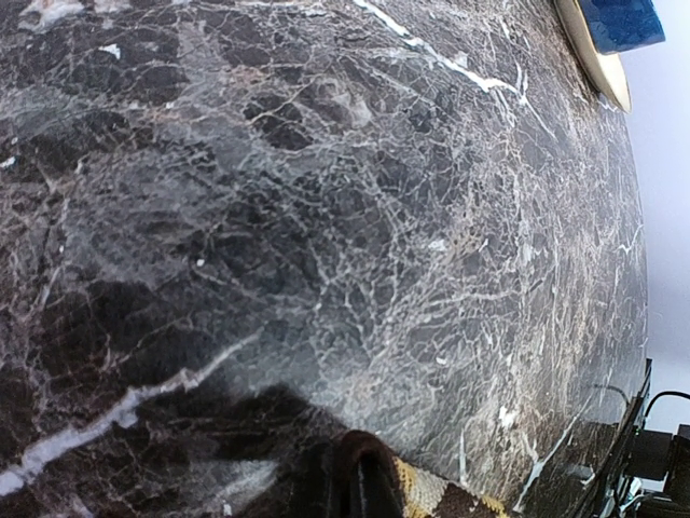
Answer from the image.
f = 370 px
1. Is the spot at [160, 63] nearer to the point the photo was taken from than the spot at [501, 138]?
yes
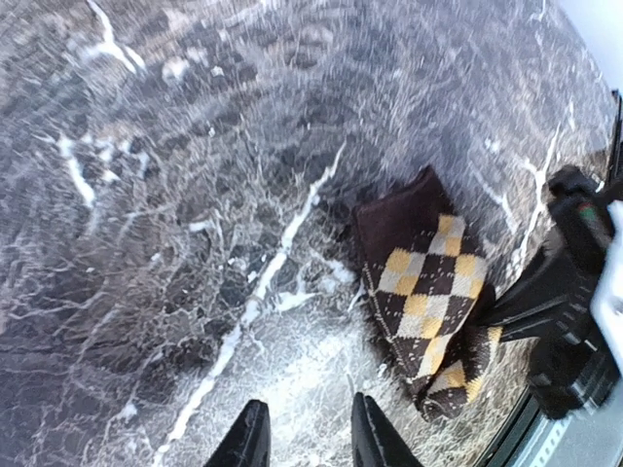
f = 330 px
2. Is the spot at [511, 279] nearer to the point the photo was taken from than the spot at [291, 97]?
no
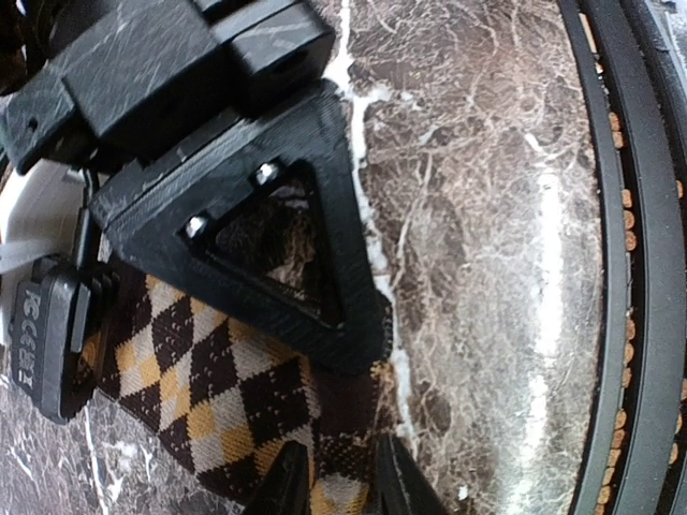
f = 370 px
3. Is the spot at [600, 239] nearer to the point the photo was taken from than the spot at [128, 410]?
yes
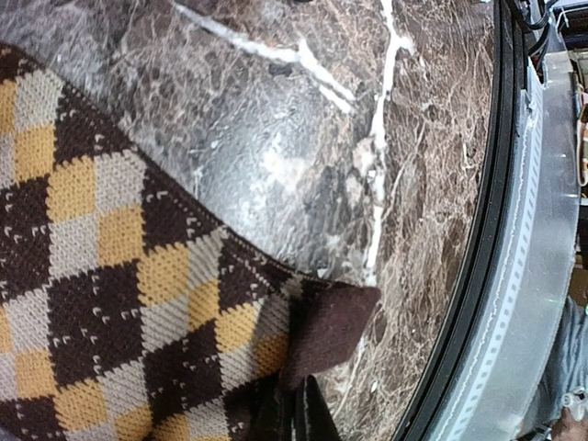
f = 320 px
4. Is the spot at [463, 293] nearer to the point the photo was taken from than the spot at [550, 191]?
yes
